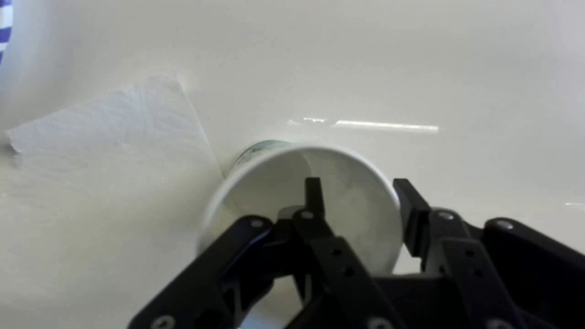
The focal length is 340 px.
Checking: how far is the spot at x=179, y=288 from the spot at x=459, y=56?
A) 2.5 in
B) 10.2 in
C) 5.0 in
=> B) 10.2 in
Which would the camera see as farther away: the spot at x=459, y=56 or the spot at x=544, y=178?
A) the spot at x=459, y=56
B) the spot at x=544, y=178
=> B) the spot at x=544, y=178
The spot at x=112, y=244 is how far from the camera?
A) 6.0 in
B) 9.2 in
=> B) 9.2 in
